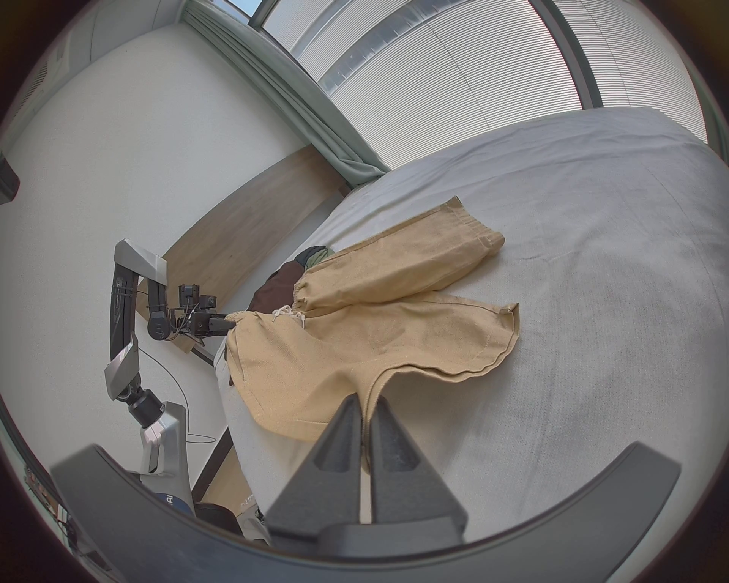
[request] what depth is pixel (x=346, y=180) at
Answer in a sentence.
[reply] From the viewpoint of this photo, pixel (x=346, y=180) is 1368 mm away.
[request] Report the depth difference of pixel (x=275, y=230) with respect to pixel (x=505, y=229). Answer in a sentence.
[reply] The extra depth of pixel (x=275, y=230) over pixel (x=505, y=229) is 787 mm.
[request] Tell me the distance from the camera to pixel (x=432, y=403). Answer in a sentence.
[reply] The z-distance from the camera to pixel (x=432, y=403) is 171 mm.
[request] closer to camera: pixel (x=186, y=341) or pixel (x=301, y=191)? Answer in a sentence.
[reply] Between pixel (x=186, y=341) and pixel (x=301, y=191), the lens is nearest to pixel (x=186, y=341).
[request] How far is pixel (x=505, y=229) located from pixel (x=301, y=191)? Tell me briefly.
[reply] Straight-line distance, pixel (x=505, y=229) to pixel (x=301, y=191): 1221 mm.
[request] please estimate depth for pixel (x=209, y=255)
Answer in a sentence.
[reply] Pixel (x=209, y=255) lies at roughly 812 mm from the camera.
